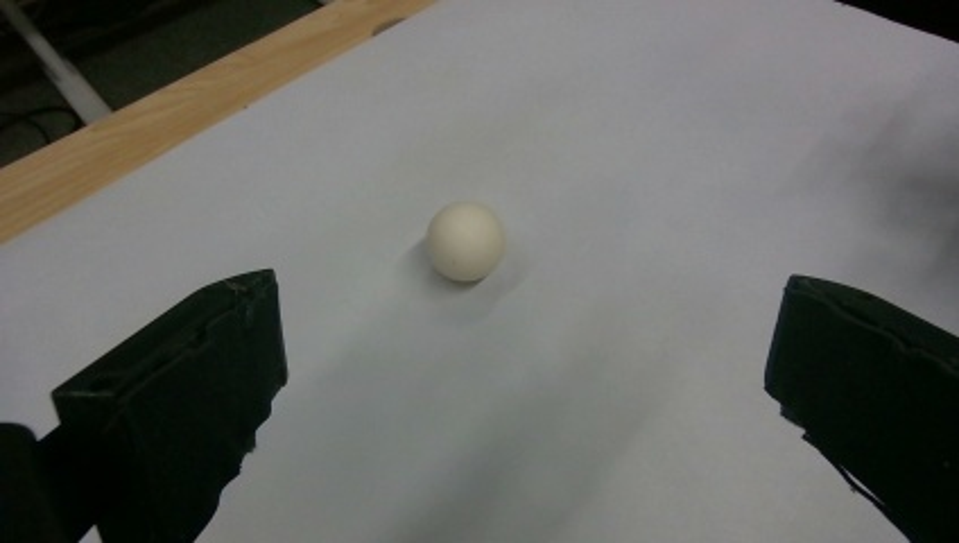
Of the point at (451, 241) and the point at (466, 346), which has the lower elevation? The point at (466, 346)
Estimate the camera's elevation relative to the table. Approx. 22 cm
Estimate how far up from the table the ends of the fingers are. Approx. 12 cm
